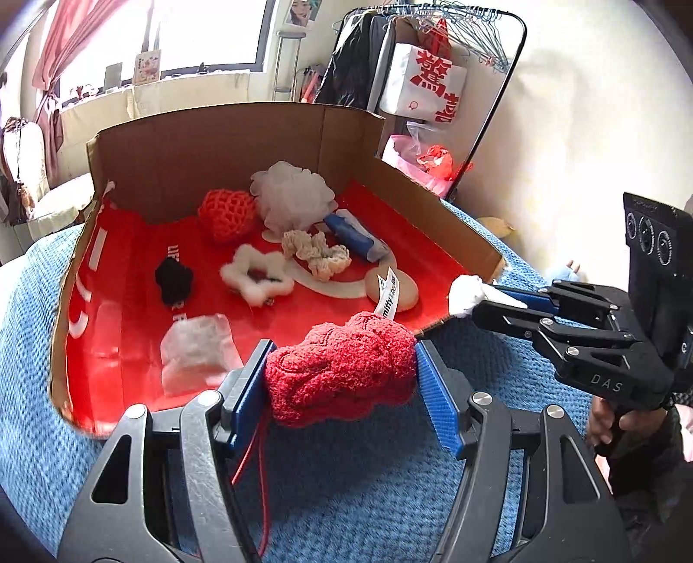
Depth to the point at (371,316), please.
0.123 metres.

Determine whether the point at (289,340) is positioned farther from the camera than the point at (324,131). (Y/N)
N.

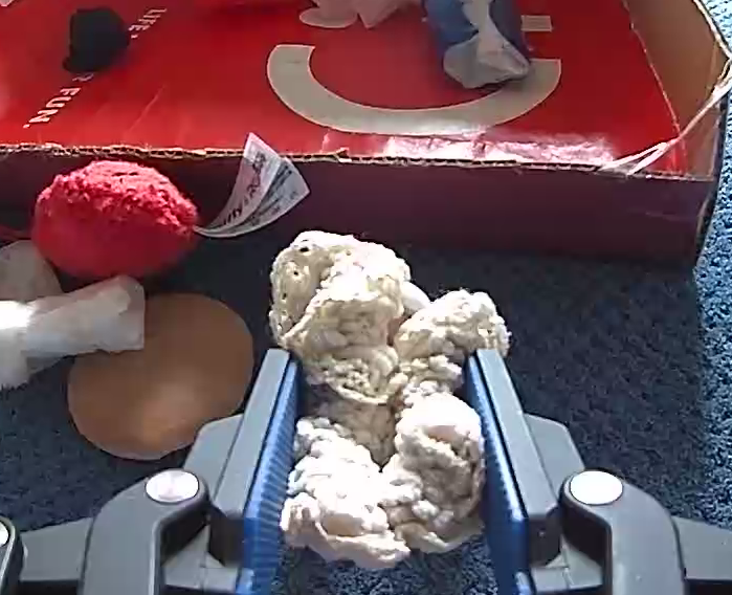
Depth to the point at (335,340), please.
0.117 metres.

Determine whether the point at (217,127) is positioned farther from the camera than the point at (405,536). (Y/N)
Y.

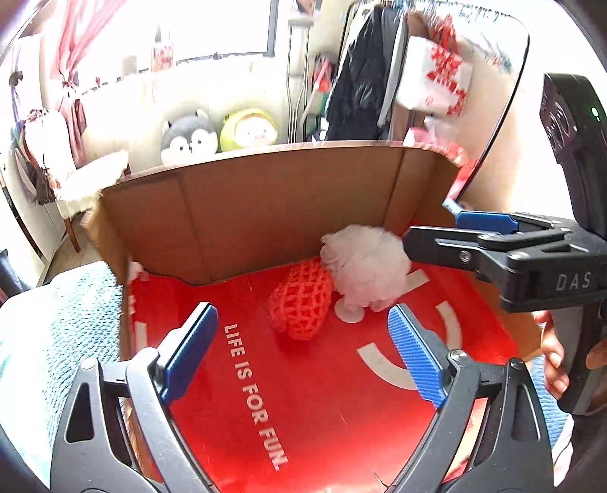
Depth to the point at (141,178), please.
0.135 metres.

Determine whether the point at (402,173) is positioned farther from the camera than the point at (304,129). (Y/N)
N.

